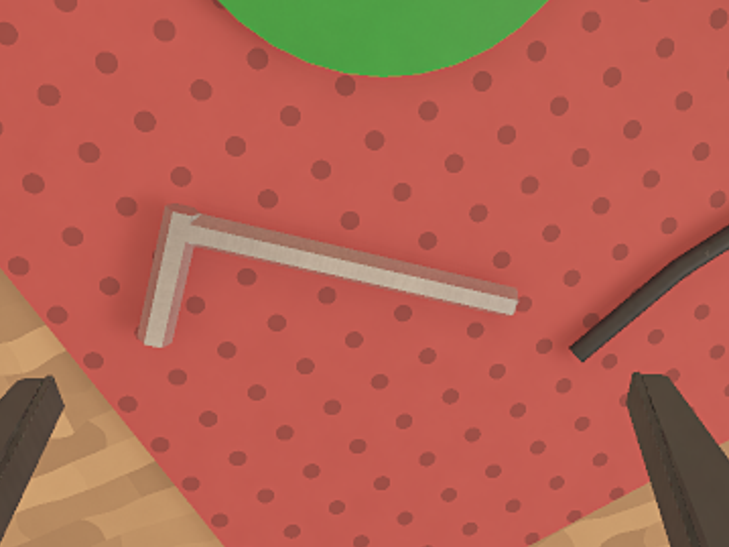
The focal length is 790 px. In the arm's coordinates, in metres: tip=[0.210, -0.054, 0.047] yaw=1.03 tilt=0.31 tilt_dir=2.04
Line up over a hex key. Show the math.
Hex key: pixel (297, 257)
Going straight down, the gripper lands at: (315, 245)
Gap right in the image ≈ -0.004 m
Gap up in the image ≈ -0.003 m
Image right, in the arm's axes = (cos(yaw), sin(yaw)) = (cos(1.03), sin(1.03)) = (0.515, 0.857)
Image up, in the arm's axes = (-sin(yaw), cos(yaw)) = (-0.857, 0.515)
Move = gap right × image right + gap up × image up = -0.004 × (0.515, 0.857) + (-0.003) × (-0.857, 0.515) = (0.001, -0.005) m
Target = tip + move = (0.210, -0.054) + (0.001, -0.005) = (0.211, -0.059) m
Length of the move = √(0.001² + (-0.005)²) = 0.005 m
Lined up already (within 0.02 m)? 0.005 < 0.02, so yes
